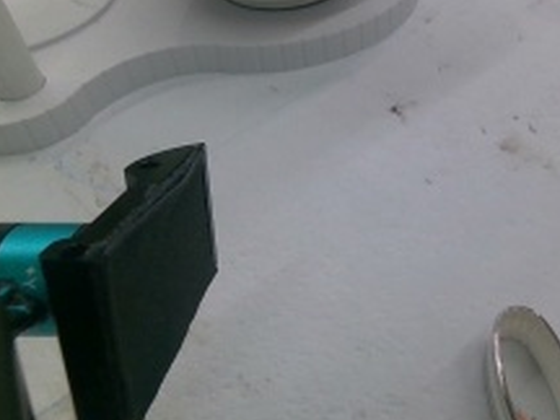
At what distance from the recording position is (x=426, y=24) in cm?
28.4

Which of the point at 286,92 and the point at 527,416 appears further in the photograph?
the point at 286,92

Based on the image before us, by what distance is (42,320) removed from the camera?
8.3 centimetres

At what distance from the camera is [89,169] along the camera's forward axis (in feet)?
0.787

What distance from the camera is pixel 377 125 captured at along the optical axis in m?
0.237

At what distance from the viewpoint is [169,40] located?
271 mm

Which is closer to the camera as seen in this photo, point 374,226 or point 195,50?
point 374,226

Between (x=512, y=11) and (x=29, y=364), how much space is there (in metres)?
0.270

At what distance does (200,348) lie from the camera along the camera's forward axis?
181mm

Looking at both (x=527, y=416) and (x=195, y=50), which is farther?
(x=195, y=50)

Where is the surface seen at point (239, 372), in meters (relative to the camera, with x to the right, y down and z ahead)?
(-0.011, 0.048, 0.175)

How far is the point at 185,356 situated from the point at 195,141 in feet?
0.319

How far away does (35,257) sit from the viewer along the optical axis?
8.4 cm

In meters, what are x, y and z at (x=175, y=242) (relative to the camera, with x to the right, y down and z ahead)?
(-0.016, 0.005, 0.092)

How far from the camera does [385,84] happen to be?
10.04 inches

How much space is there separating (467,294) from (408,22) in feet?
0.547

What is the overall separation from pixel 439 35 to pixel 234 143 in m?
0.124

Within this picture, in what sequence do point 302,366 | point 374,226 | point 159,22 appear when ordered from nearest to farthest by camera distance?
point 302,366 → point 374,226 → point 159,22

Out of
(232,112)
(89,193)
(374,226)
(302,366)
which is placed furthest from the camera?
(232,112)

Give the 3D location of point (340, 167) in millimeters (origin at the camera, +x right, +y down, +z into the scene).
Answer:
(25, -17, 224)

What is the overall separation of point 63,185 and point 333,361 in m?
0.131

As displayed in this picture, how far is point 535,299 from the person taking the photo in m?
0.174

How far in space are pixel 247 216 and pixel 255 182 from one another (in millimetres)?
17
